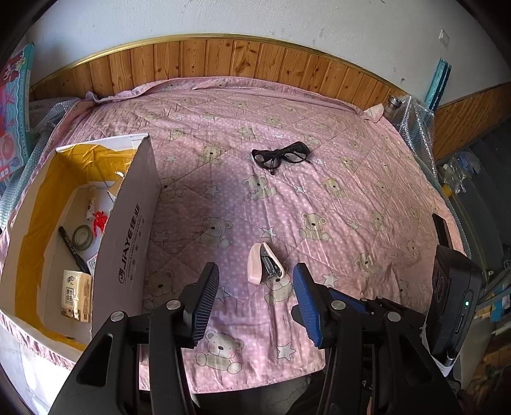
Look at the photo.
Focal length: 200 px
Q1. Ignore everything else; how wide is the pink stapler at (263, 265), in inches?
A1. roughly 1.7 inches

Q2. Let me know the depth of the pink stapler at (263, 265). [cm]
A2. roughly 27.8 centimeters

